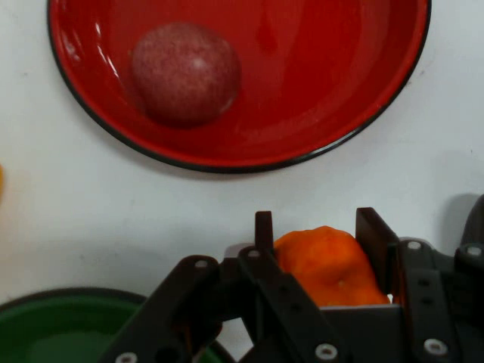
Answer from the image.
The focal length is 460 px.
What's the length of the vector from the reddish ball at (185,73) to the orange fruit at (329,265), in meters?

0.135 m

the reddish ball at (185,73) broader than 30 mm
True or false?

true

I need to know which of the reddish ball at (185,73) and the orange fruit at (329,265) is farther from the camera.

the reddish ball

